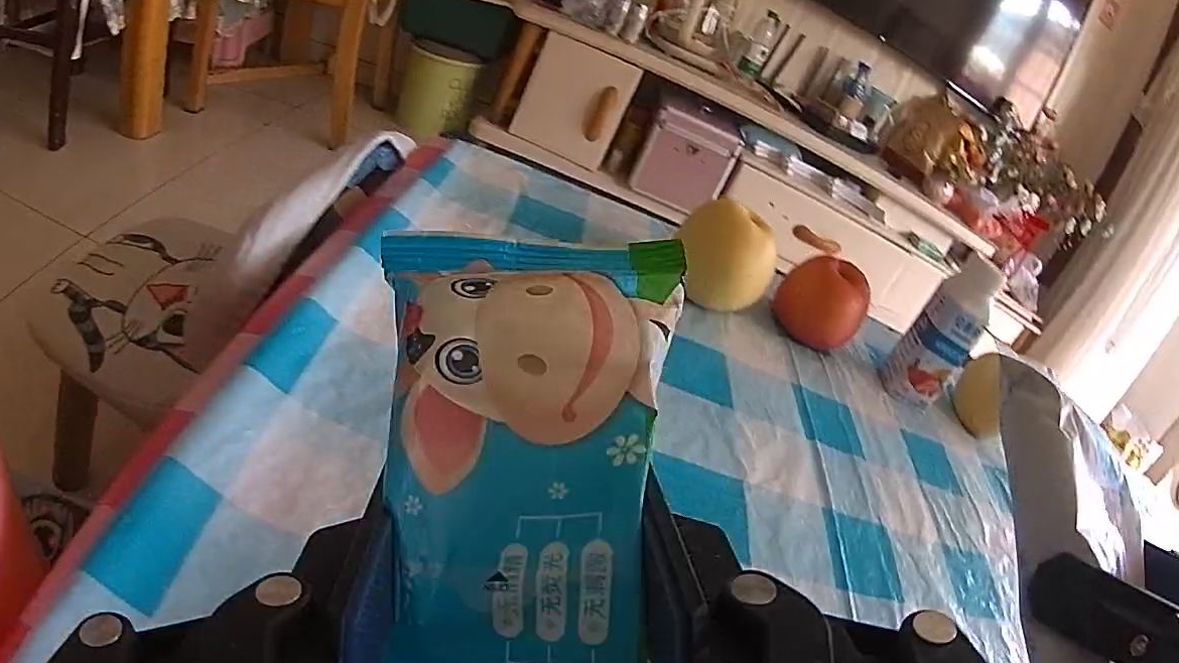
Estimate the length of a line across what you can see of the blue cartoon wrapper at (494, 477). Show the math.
Actual size ≈ 4.6 cm
Edges: (384, 474), (644, 482)
Apparent size = √((644 - 384)² + (482 - 474)²) = 260 px
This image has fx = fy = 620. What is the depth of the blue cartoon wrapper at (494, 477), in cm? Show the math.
Depth = focal length × actual size / apparent size = 620 × 4.6 / 260 = 11.0 cm
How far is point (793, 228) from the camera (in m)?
1.451
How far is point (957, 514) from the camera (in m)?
0.343
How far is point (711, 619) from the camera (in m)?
0.075
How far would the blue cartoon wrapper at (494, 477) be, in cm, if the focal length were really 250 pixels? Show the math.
Depth = focal length × actual size / apparent size = 250 × 4.6 / 260 = 4.4 cm
